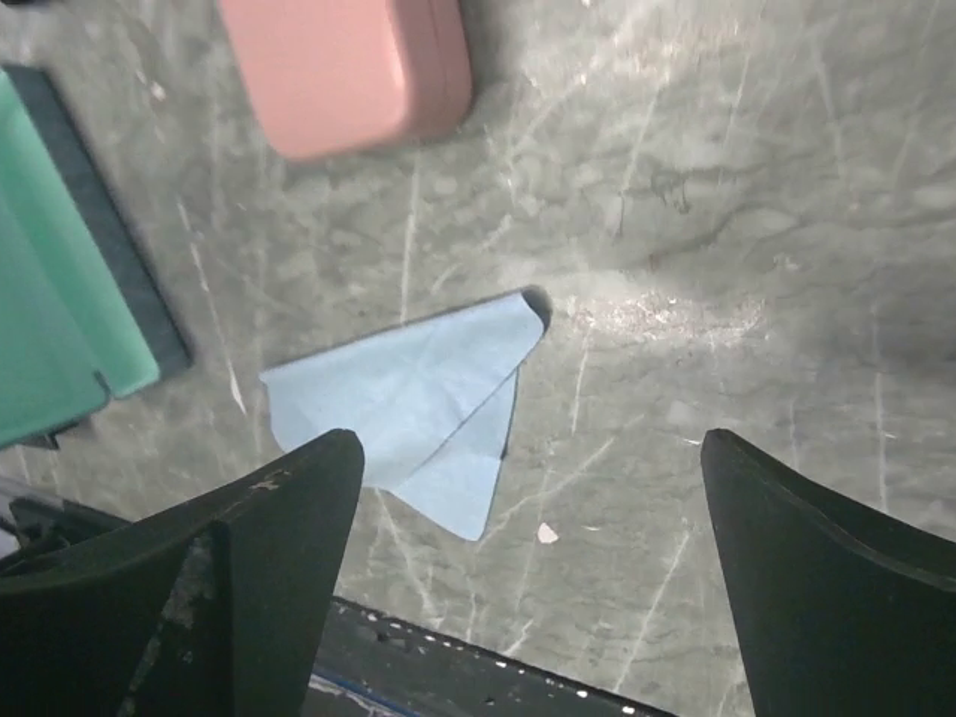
How much more must the gripper move forward for its fingers to be level with the pink case located at 351,63?
1) 3.8 inches 2) 1.9 inches
Answer: 1) 3.8 inches
How far is the light blue cloth located at 414,387 in front of your fingers, counting only the gripper's forward direction?
1) 20.1 inches 2) 5.5 inches 3) 10.5 inches 4) 2.9 inches
Answer: 4) 2.9 inches
For alignment with the light blue cloth located at 414,387, would you move the gripper left or right?
1) right 2) left
Answer: 2) left
Where does the pink case located at 351,63 sit laterally compared with the fingertips?
1) 2.0 inches to the left 2) 2.0 inches to the right
Answer: 1) 2.0 inches to the left
